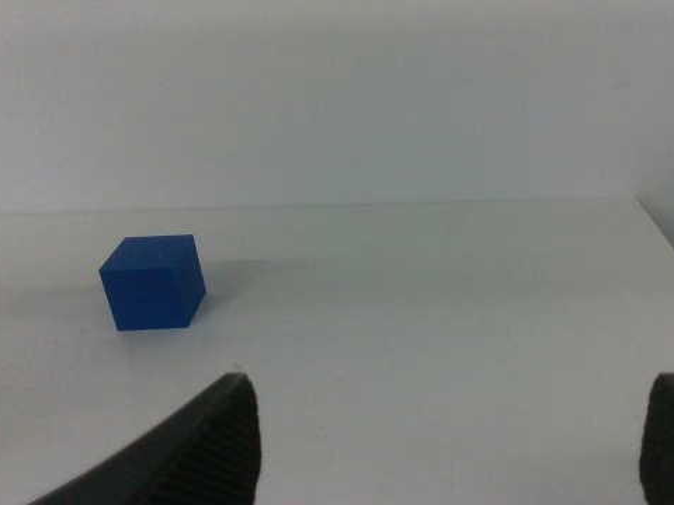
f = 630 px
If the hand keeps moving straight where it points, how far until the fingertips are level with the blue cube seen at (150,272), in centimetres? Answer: 30.0 cm
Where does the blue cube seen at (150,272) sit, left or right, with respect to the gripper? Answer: Left
